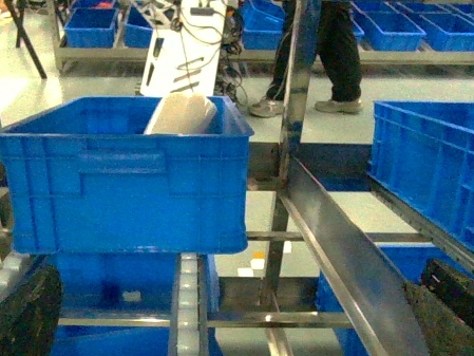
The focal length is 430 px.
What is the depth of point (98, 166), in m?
0.52
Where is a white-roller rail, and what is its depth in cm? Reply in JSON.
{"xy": [188, 342], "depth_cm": 43.3}
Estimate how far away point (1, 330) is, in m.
0.08
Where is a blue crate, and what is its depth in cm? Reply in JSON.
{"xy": [122, 174], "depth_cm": 53.0}
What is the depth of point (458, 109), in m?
0.93
